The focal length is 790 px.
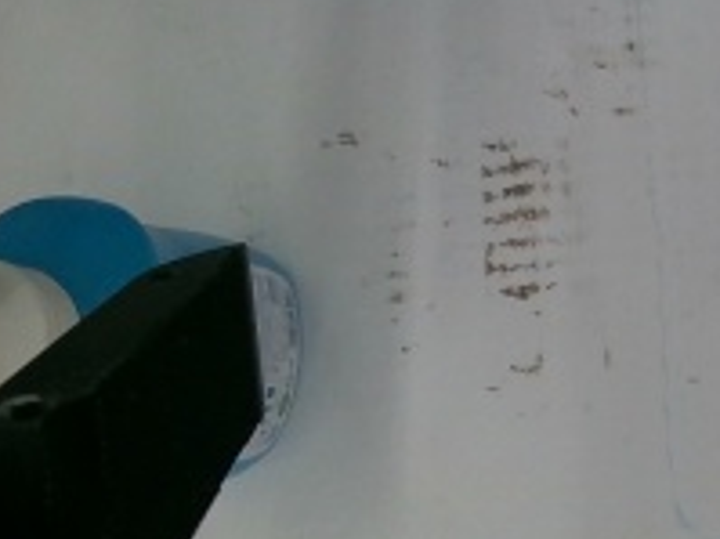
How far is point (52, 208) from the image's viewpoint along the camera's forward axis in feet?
0.669

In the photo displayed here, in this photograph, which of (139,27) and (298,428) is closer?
(298,428)

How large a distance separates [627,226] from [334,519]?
0.583 feet

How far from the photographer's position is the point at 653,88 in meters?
0.340

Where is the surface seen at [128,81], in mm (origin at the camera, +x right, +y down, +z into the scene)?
(-101, -85, 377)

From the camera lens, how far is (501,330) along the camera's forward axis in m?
0.339

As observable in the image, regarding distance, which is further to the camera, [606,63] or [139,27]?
[139,27]

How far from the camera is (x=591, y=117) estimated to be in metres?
0.343

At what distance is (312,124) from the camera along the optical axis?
0.362 metres

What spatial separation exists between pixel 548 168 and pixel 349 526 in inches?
6.93

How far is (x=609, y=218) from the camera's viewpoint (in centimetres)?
33.7

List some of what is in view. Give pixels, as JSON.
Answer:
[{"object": "bottle", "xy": [117, 276]}]

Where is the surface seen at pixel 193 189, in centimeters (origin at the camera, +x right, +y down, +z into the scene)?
(-7.1, -3.6, 36.7)

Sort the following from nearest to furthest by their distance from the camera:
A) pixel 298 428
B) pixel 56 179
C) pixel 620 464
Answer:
pixel 620 464 → pixel 298 428 → pixel 56 179

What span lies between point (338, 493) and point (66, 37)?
0.779ft

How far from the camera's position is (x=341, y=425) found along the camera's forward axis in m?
0.346

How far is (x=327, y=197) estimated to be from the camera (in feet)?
1.172

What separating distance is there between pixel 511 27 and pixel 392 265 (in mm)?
123
